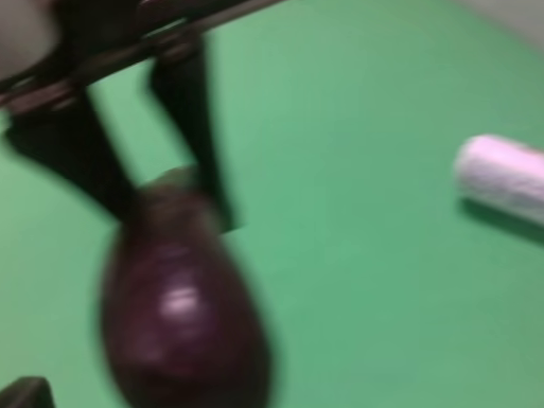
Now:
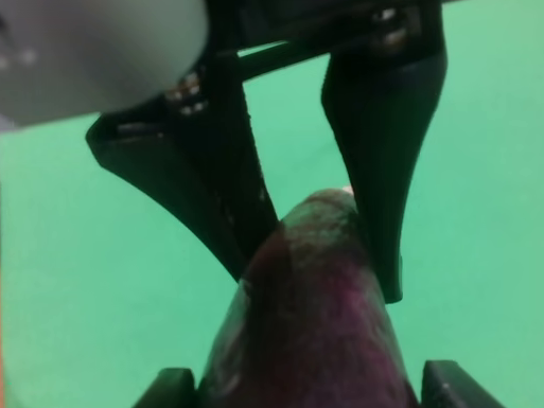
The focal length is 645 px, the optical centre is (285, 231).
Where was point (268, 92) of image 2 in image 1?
[158, 145]
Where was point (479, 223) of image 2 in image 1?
[343, 217]
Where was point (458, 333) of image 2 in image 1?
[338, 303]
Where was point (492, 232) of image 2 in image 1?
[354, 223]
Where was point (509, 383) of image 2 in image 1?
[382, 332]
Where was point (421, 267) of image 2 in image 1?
[302, 259]
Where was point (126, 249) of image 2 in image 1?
[51, 291]
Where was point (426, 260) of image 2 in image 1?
[306, 253]
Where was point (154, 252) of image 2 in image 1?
[76, 289]
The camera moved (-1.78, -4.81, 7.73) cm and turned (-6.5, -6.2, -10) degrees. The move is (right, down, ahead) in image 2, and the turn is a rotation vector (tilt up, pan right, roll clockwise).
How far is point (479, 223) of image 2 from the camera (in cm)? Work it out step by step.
Same point in image 1: (343, 217)
Lens distortion: small
Without the rotation = (343, 217) rotated by (6.5, 6.2, 10) degrees = (423, 160)
Parallax in y = 160 - 223 = -63 px
Pixels from centre = 160 - 231 = -71 px
Depth = (focal length * move down - pixels from centre * move ahead) / parallax = (645 * (-4.81) - (-71) * 7.73) / (-63) = (-3102.45 - (-548.83)) / (-63) = -2553.62 / (-63) = 40.5 cm
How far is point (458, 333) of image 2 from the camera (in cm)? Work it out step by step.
Same point in image 1: (338, 303)
Lens distortion: small
Without the rotation = (338, 303) rotated by (6.5, 6.2, 10) degrees = (401, 245)
Parallax in y = 245 - 333 = -88 px
Pixels from centre = 245 - 231 = 14 px
Depth = (focal length * move down - pixels from centre * move ahead) / parallax = (645 * (-4.81) - 14 * 7.73) / (-88) = (-3102.45 - 108.22) / (-88) = -3210.67 / (-88) = 36.5 cm
